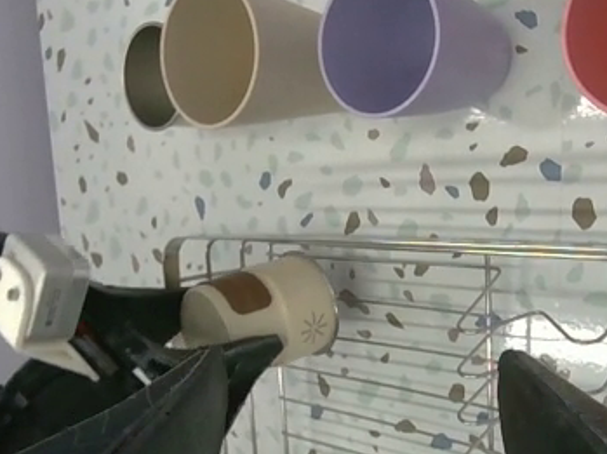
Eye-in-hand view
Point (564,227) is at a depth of 0.404 metres.
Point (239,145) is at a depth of 0.590 metres.
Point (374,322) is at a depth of 0.511 metres.
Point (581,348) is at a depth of 0.402 metres.
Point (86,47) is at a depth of 0.730 metres.
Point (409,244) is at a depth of 0.478 metres.
